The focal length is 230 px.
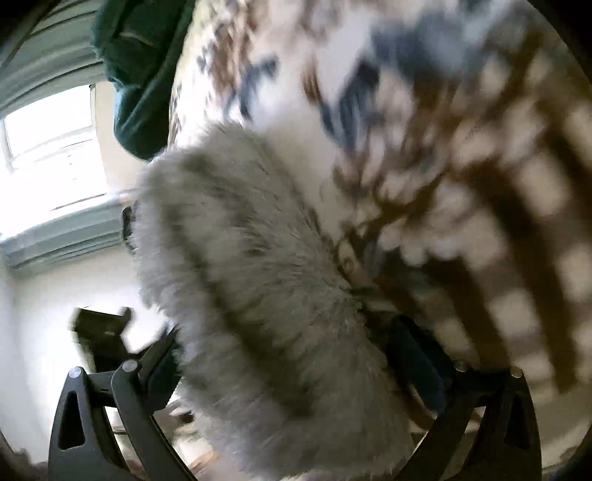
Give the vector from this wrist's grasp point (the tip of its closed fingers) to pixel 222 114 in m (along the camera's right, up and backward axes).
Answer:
(-0.075, 0.180, -0.068)

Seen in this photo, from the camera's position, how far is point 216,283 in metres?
0.08

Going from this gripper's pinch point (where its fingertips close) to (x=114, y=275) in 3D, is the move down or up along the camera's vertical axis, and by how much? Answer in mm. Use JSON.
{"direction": "down", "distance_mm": 208}

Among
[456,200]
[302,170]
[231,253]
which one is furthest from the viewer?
[302,170]

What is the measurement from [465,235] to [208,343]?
94 millimetres

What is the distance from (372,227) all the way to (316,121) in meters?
0.06

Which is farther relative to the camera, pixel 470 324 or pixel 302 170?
pixel 302 170

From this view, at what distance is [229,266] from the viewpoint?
84 millimetres

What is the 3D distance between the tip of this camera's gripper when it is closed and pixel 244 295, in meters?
0.06

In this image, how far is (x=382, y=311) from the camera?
0.10 metres

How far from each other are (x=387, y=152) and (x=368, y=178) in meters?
0.01

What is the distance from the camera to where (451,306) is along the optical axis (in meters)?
0.07

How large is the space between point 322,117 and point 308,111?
0.47 inches

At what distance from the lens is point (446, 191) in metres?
0.06

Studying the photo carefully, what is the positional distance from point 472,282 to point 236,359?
86 millimetres

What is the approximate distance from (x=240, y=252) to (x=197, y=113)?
30.5 cm

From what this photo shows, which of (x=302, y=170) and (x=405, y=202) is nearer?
(x=405, y=202)

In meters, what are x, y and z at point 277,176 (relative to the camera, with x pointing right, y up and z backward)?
(-0.009, 0.043, -0.124)

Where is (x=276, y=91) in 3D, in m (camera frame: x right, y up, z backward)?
(-0.011, 0.105, -0.122)

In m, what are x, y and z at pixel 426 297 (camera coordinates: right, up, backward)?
(0.052, -0.017, -0.078)

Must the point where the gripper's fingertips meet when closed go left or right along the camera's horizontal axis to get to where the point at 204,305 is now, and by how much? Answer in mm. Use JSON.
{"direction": "left", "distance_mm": 33}

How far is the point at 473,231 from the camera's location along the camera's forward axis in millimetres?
58

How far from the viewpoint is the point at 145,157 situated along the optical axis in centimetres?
62.6

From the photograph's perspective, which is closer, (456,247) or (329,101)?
(456,247)

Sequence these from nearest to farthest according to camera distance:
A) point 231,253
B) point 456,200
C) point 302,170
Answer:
1. point 456,200
2. point 231,253
3. point 302,170

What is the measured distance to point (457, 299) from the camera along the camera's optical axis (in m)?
0.07

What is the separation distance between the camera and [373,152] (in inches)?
3.27
